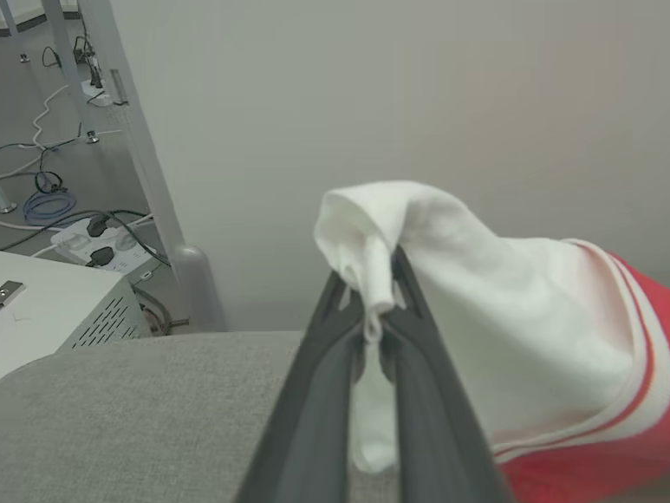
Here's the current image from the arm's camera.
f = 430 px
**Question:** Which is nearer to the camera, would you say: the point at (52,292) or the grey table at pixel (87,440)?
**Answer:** The grey table at pixel (87,440)

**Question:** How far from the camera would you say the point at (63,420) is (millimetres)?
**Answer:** 249 mm

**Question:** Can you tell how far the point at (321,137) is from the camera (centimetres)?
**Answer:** 40.4 cm

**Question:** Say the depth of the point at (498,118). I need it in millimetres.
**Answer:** 369 mm

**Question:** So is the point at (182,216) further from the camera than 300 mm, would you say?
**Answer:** Yes

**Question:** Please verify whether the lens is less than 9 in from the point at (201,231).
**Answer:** No

